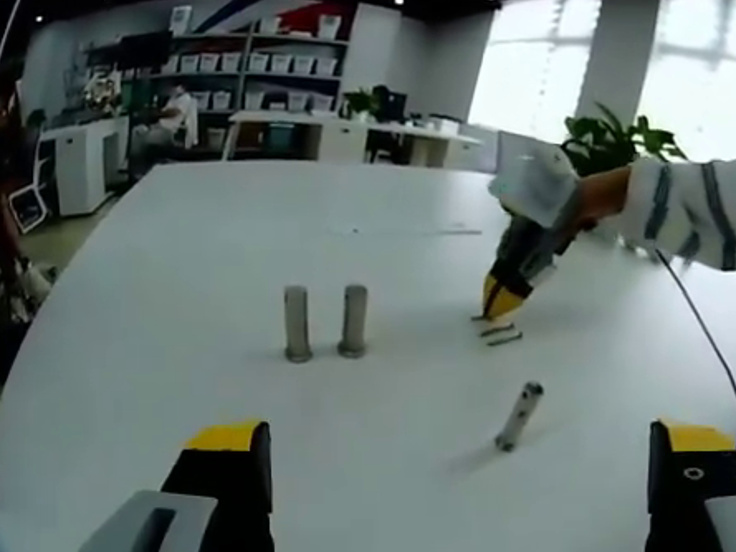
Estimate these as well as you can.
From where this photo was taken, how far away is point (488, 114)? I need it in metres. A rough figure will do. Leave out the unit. 3.63
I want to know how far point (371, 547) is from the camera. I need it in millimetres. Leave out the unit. 161
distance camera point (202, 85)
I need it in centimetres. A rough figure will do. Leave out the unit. 405
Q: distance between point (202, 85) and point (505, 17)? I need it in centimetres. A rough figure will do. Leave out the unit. 411
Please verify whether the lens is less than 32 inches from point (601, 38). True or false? False
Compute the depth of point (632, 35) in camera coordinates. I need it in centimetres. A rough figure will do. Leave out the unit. 170
